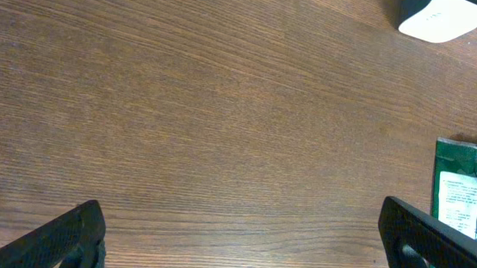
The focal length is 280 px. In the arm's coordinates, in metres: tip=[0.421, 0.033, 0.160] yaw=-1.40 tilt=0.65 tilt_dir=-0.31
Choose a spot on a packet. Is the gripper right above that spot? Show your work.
Packet: at (475, 191)
Where the gripper would land: (179, 170)
Error right in the image ≈ 0.379 m
Error up in the image ≈ -0.034 m
Image right, in the arm's axes = (cos(yaw), sin(yaw)) = (cos(-1.40), sin(-1.40)) = (0.170, -0.985)
Image up, in the arm's axes = (-sin(yaw), cos(yaw)) = (0.985, 0.170)
Move = error right · image right + error up · image up = 0.379 · (0.170, -0.985) + (-0.034) · (0.985, 0.170) = (0.031, -0.379) m
Target = tip + move = (0.421, 0.033) + (0.031, -0.379) = (0.452, -0.346) m
Distance to move = √(0.031² + (-0.379)²) = 0.380 m
Lined up (within 0.02 m)? 0.380 ≥ 0.02, so no
